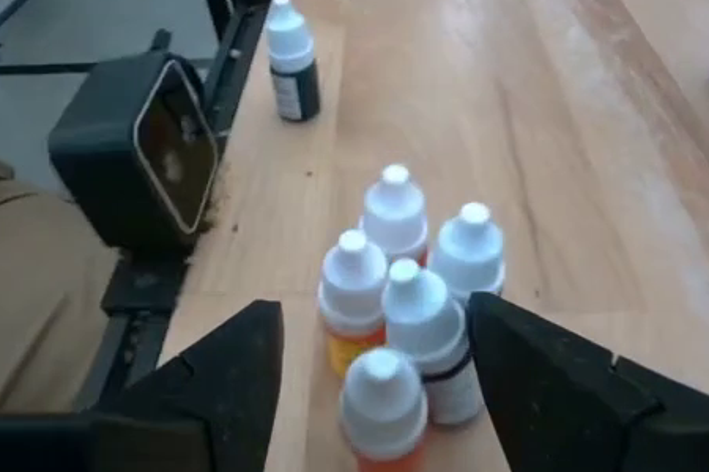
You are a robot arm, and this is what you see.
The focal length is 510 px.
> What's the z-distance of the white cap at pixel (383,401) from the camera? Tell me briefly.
The white cap at pixel (383,401) is at a depth of 3.7 in.
